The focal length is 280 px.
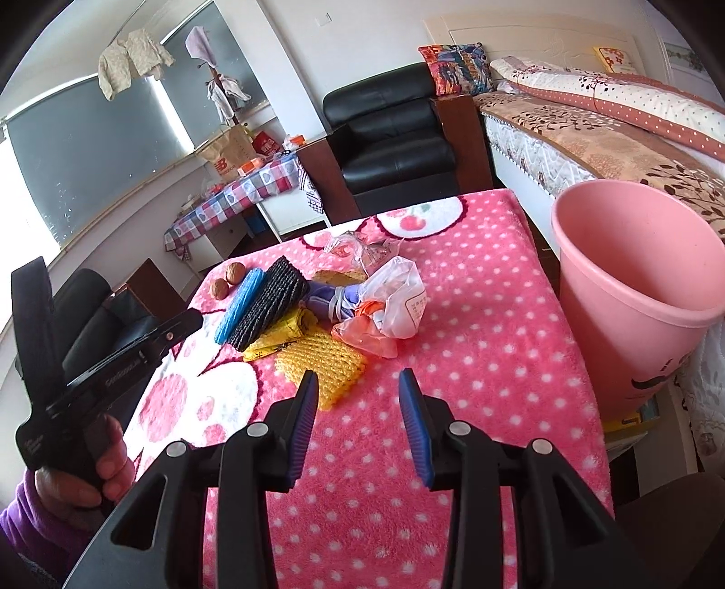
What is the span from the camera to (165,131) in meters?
1.623

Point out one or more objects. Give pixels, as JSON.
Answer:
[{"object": "pink bin", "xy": [635, 281]}, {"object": "yellow foam net", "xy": [322, 363]}]

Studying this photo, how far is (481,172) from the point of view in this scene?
3.791 ft

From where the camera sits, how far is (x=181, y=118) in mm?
1713

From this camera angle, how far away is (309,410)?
0.327 ft

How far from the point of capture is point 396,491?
0.139m

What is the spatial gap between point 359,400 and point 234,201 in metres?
1.665

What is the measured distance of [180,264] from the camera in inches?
72.86

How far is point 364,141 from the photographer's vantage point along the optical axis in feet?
4.935

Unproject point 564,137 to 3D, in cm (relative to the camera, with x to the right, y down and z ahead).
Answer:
(45.9, -38.3, 41.2)

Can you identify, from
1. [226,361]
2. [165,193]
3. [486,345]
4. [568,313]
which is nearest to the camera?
[486,345]

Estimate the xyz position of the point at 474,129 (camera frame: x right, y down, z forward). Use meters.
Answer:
(0.521, -0.815, 1.012)

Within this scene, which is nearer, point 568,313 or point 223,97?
point 568,313

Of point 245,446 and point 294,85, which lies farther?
point 294,85

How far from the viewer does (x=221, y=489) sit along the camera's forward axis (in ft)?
0.167

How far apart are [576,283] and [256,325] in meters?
0.284

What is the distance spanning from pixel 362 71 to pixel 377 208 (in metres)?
1.072

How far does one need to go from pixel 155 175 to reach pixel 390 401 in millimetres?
2417
